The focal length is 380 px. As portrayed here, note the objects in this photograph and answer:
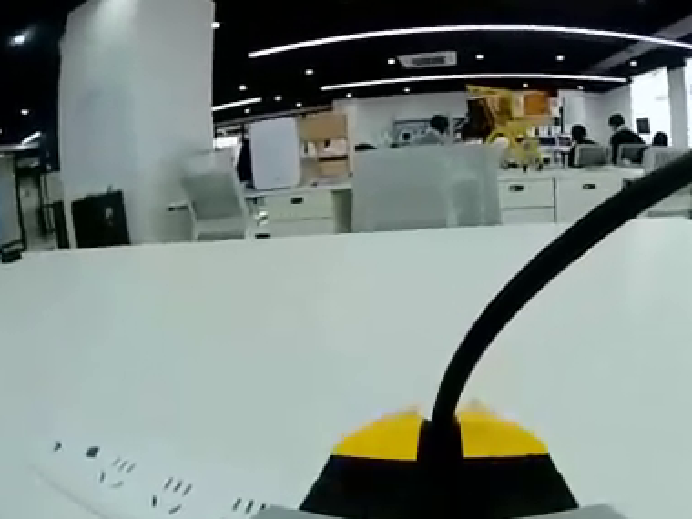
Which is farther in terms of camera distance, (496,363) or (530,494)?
(496,363)

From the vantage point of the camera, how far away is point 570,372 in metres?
0.21

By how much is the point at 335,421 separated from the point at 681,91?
665.3cm

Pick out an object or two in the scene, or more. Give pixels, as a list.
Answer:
- white strip (150,481)
- black cable (623,210)

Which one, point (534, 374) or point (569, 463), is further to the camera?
point (534, 374)

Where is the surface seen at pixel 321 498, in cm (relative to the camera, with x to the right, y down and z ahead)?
(-0.9, 5.5, 7.7)

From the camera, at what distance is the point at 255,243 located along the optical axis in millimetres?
753

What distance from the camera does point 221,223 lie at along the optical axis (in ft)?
7.77

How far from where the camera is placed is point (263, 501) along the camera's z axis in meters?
0.15

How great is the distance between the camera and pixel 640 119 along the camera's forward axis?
423.6 centimetres

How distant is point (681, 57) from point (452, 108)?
3910mm

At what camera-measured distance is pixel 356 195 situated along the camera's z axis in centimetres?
118.3

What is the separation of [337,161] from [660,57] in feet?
17.33

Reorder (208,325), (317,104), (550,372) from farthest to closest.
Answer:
(317,104), (208,325), (550,372)

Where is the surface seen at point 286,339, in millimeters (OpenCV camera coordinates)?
(-52, 68, 324)

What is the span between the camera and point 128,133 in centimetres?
224.8

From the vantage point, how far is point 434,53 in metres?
4.61

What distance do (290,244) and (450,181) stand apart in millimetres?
636
